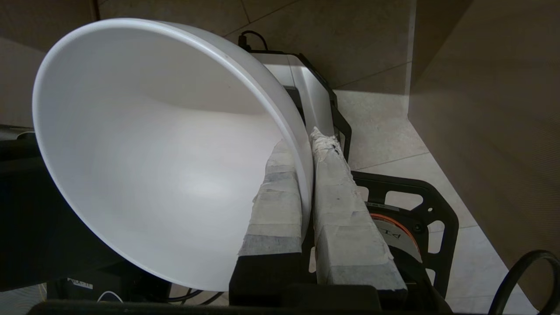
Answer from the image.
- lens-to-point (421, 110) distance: 0.720 m.
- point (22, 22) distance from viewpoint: 0.942 m.
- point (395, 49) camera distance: 0.916 m.
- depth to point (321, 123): 0.851 m.
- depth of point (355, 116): 1.025 m.
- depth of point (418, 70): 0.785 m.
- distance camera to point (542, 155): 0.226 m.
